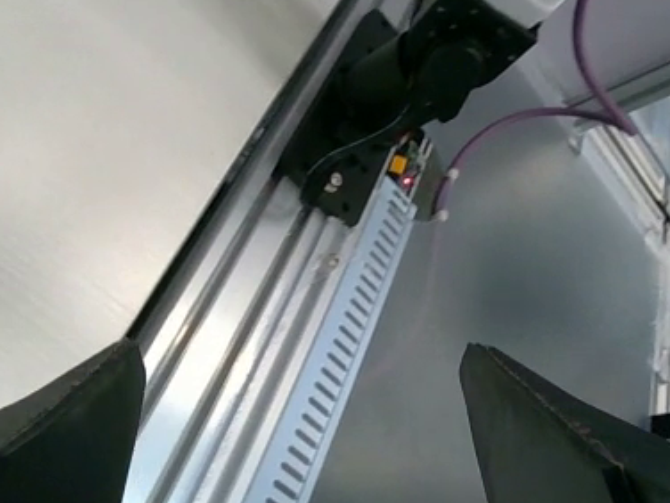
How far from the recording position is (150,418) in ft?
1.120

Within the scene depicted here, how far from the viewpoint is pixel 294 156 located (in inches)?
17.95

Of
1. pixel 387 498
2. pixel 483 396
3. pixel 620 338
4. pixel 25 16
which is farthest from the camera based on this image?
pixel 620 338

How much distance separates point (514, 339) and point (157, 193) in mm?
342

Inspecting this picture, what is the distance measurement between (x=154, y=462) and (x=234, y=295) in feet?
0.348

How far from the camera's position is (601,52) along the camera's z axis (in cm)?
76.1

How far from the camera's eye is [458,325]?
0.542 metres

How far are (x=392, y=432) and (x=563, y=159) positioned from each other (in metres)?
0.427

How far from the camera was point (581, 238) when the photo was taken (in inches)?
28.96

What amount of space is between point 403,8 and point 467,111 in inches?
4.28

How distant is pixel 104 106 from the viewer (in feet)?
1.230

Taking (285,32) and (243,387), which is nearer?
(243,387)

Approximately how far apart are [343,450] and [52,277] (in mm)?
202

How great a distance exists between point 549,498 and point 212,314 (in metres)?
0.304

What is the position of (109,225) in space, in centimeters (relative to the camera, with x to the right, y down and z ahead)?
(-11.7, -1.3, 35.6)

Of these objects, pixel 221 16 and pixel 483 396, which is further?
pixel 221 16

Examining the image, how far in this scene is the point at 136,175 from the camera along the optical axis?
0.377 meters

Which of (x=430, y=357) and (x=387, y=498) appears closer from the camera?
(x=387, y=498)

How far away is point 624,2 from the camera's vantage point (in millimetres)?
716

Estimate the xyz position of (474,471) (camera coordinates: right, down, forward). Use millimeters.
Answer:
(102, 161, 505)

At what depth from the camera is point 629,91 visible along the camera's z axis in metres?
0.770

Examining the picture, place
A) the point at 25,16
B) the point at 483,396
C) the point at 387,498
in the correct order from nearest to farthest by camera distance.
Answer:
the point at 483,396 < the point at 25,16 < the point at 387,498

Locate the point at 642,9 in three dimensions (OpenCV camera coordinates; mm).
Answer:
(311, -245, 715)
